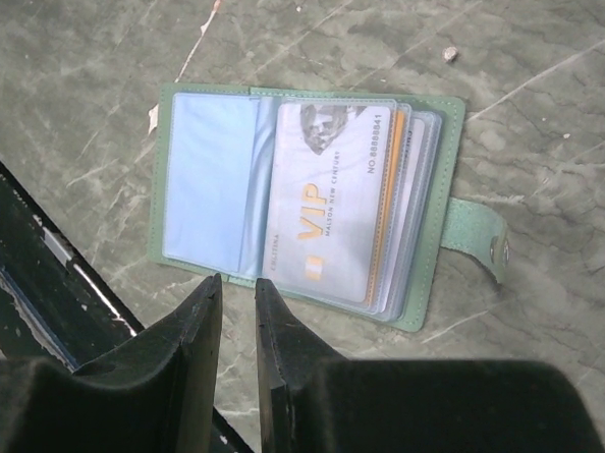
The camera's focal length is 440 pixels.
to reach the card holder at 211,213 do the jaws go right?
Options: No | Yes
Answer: No
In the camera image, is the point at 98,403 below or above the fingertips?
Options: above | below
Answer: below
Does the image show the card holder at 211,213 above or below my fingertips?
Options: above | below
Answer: above
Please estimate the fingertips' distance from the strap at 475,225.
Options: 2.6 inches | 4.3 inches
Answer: 4.3 inches
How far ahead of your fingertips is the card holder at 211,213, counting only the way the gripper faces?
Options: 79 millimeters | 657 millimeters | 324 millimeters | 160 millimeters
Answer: 79 millimeters
